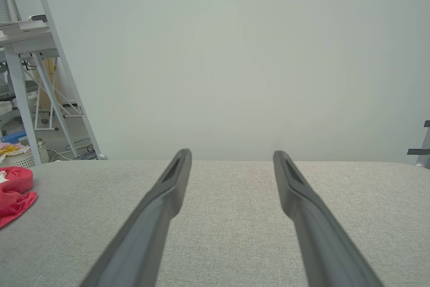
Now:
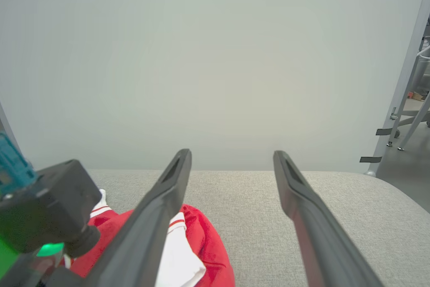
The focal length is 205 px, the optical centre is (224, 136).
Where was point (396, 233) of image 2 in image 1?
out of view
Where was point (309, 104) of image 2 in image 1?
[353, 98]
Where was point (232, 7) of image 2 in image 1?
[278, 15]
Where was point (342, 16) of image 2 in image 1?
[386, 14]
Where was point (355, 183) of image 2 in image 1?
[401, 171]
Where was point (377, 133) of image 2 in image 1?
[425, 125]
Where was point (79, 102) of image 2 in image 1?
[147, 105]
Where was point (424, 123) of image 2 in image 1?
out of view
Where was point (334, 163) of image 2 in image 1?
[380, 156]
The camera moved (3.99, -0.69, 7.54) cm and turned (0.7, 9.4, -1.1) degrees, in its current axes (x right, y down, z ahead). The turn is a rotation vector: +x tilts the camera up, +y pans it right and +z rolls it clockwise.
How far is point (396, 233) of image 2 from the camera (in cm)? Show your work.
Same point in image 1: out of view, so can't triangulate
Depth ≈ 27.3 cm
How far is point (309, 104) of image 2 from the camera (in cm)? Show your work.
Same point in image 1: (353, 98)
Lens distortion: small
With the camera's turn undone = (353, 98) rotated by (-0.7, -9.4, 1.1) degrees = (310, 106)
Shift in y = 106 − 104 = 2 px, too small to triangulate
Depth ≈ 55.7 cm
